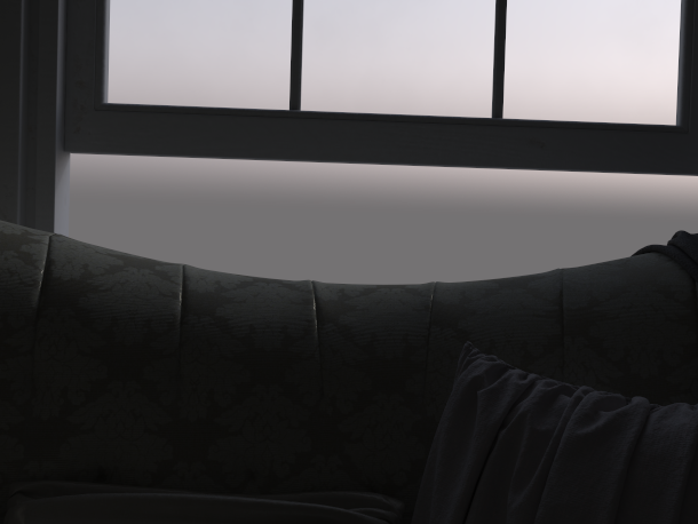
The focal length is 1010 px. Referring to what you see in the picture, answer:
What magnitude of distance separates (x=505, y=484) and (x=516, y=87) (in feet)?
3.59

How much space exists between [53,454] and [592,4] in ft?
4.60

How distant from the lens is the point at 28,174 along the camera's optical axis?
6.91ft

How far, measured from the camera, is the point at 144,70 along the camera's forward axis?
84.7 inches

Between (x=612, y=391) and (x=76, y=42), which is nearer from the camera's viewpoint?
(x=612, y=391)

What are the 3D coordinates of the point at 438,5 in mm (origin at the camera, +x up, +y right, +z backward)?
(543, 190, -2129)

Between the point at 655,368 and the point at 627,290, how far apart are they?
0.15 m

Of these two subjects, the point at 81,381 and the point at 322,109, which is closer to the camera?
the point at 81,381

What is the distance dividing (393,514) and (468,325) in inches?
12.9

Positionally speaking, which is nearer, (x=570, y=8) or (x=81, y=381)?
(x=81, y=381)

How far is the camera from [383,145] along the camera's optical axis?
2.12 metres

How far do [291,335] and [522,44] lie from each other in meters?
0.92

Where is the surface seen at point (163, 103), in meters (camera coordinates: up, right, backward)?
(0.33, -0.39, -2.15)

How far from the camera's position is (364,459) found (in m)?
1.49

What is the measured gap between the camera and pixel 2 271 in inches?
61.6

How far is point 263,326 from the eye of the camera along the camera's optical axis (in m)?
1.58

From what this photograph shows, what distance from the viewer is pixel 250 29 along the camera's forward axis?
2.14 metres

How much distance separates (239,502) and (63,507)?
23 centimetres

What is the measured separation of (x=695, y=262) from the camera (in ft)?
5.18

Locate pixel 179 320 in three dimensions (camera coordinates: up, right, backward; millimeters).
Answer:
(-89, -256, -1569)

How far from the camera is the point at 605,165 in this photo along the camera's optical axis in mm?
2110
